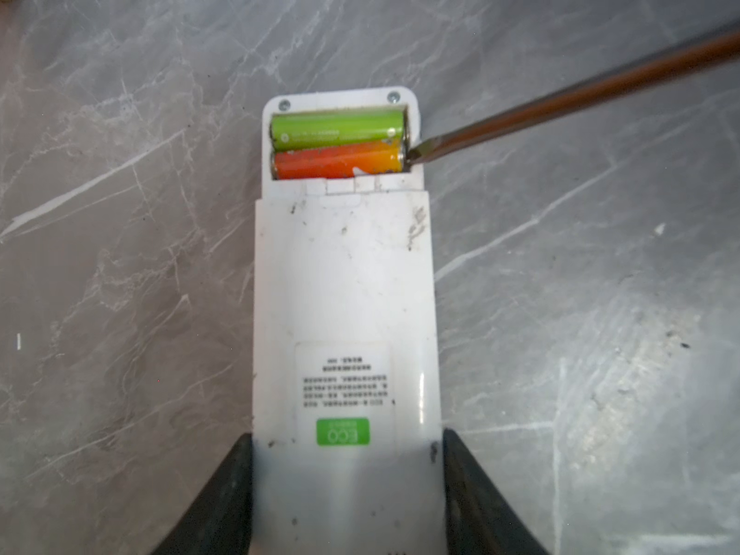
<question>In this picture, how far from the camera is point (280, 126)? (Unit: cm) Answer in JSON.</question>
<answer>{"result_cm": 10.1}</answer>
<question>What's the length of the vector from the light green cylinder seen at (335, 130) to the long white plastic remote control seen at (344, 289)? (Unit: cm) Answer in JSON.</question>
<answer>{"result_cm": 4.9}</answer>
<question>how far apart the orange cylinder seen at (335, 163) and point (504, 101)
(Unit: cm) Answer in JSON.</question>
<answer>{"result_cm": 6.1}</answer>
